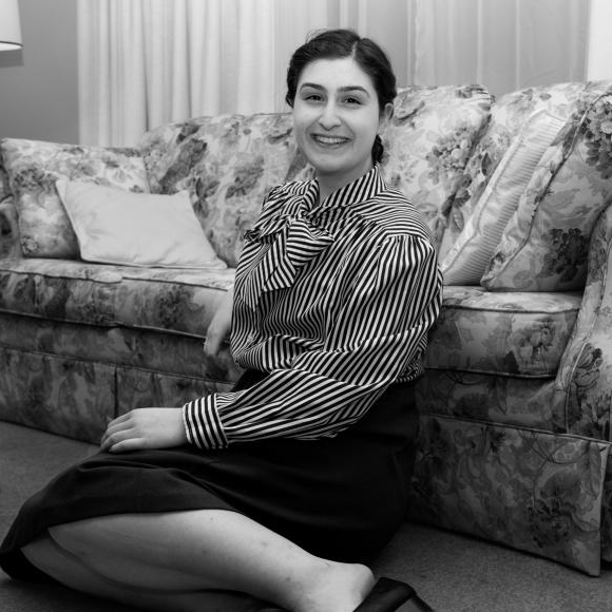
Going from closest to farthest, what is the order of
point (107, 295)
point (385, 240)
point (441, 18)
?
point (385, 240), point (107, 295), point (441, 18)

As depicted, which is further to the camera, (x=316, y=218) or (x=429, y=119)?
(x=429, y=119)

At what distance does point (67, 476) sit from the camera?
4.92ft

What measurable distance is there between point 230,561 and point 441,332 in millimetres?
661

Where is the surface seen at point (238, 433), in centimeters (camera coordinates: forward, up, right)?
(151, -19, -10)

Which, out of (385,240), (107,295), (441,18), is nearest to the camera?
(385,240)

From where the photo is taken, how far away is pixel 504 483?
179cm

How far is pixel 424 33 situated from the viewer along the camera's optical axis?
3008mm

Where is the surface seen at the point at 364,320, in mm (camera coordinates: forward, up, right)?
(1527, -22, 89)

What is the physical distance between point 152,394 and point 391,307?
106 cm

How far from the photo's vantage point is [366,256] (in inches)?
61.3

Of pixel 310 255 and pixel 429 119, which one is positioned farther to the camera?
pixel 429 119

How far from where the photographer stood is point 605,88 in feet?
7.54

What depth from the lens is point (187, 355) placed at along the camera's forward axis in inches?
92.5

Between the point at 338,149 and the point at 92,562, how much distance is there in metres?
0.76

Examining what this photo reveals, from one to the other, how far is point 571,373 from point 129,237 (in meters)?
1.46

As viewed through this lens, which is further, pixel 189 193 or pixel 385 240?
pixel 189 193

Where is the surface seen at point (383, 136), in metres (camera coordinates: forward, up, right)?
(2.58, 0.43, 0.20)

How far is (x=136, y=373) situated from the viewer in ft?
8.15

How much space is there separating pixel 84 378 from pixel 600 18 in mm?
1614

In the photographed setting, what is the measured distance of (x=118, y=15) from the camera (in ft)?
12.7

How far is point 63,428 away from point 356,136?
140cm

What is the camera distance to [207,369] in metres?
2.30
